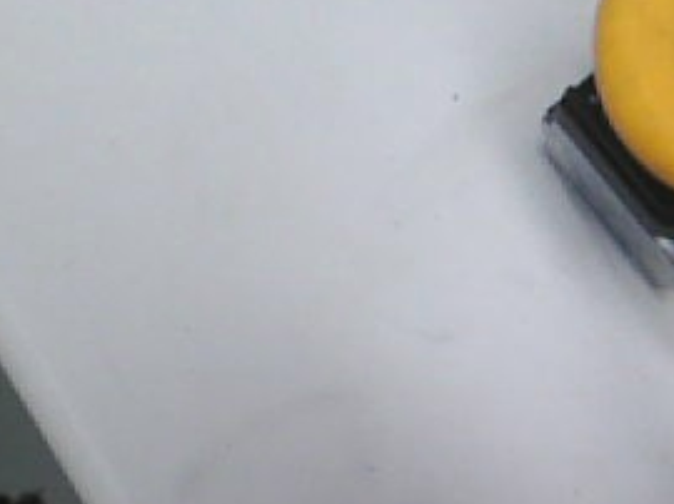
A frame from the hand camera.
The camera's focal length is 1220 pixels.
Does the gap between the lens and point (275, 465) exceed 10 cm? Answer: yes
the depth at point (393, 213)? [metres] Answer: Close to 0.214 m.
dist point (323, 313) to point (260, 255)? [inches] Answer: About 0.6 in apart.
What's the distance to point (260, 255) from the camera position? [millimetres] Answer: It's roughly 215 mm from the lens.
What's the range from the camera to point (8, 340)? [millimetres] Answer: About 218 mm.
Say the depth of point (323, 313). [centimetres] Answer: It's roughly 21.3 cm from the lens.
